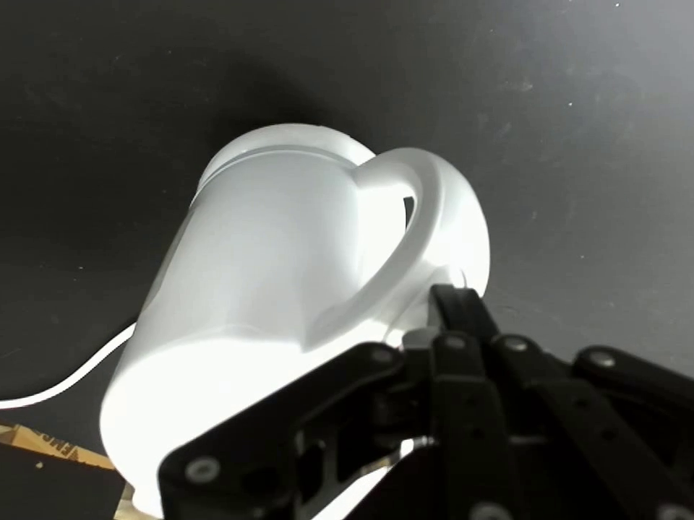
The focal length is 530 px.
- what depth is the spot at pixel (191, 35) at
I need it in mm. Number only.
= 285
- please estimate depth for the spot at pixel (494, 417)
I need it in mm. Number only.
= 93
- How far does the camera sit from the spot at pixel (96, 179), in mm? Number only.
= 340
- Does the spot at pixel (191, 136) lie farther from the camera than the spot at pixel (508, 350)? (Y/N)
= Y
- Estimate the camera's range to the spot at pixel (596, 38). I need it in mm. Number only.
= 278
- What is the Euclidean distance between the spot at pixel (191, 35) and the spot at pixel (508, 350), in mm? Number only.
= 246
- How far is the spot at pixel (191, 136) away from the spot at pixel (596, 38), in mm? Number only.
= 233
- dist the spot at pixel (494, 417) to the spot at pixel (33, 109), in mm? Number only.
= 325
